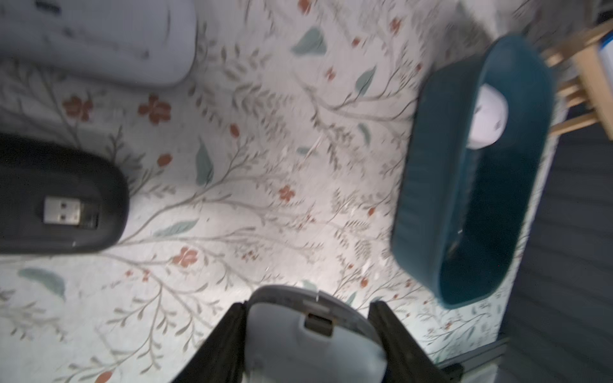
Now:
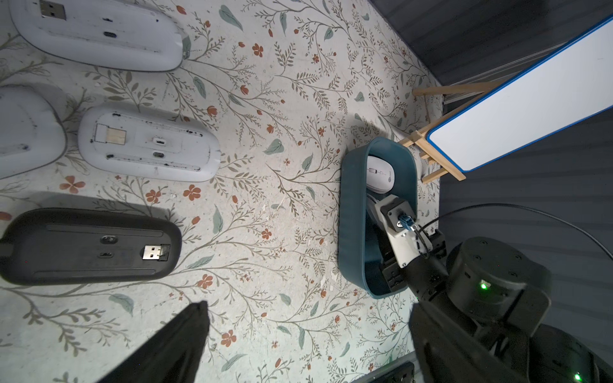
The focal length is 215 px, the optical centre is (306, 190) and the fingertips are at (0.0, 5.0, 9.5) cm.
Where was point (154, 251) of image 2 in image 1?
[67, 210]
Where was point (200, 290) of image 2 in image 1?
[177, 269]
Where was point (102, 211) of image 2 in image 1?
out of view
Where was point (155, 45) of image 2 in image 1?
out of view
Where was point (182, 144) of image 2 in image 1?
out of view
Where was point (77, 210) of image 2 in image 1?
out of view
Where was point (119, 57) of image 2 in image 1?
out of view
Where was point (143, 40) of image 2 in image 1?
out of view
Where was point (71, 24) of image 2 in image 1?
out of view
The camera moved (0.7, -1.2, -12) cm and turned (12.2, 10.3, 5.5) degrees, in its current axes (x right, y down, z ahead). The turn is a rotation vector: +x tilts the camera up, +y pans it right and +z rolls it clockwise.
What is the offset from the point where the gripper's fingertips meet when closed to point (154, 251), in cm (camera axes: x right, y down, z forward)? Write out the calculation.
Same point in image 1: (67, 210)
Lens distortion: small
With the camera's turn undone = (67, 210) rotated by (-12.2, -10.3, -5.5) degrees = (-58, 305)
Shift in x = -58 − 154 = -212 px
Pixels from centre = -58 − 306 = -364 px
Depth = (focal length × move right − pixels from centre × move ahead) / shift = (215 × 0.7 − (-364) × (-12)) / (-212) = (150.5 − 4368) / (-212) = -4217.5 / (-212) = 19.9 cm
Right of the camera ≈ -14.0 cm
Down from the camera ≈ 5.3 cm
From the fingertips = (right, down, depth) − fingertips = (-14.0, 5.3, 19.9) − (0.0, 5.0, 9.5) = (-14.0, 0.3, 10.4) cm
If I closed now, would that point be between the fingertips? no
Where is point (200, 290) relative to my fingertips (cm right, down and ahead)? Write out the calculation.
Same point in image 1: (177, 269)
Lens distortion: small
With the camera's turn undone = (177, 269) rotated by (-12.2, -10.3, -5.5) degrees = (108, 362)
Shift in x = 108 − 200 = -92 px
Pixels from centre = 108 − 306 = -198 px
Depth = (focal length × move right − pixels from centre × move ahead) / shift = (215 × 0.7 − (-198) × (-12)) / (-92) = (150.5 − 2376) / (-92) = -2225.5 / (-92) = 24.2 cm
Right of the camera ≈ -11.9 cm
Down from the camera ≈ 10.5 cm
From the fingertips = (right, down, depth) − fingertips = (-11.9, 10.5, 24.2) − (0.0, 5.0, 9.5) = (-11.9, 5.5, 14.7) cm
If I closed now, would that point be between the fingertips? no
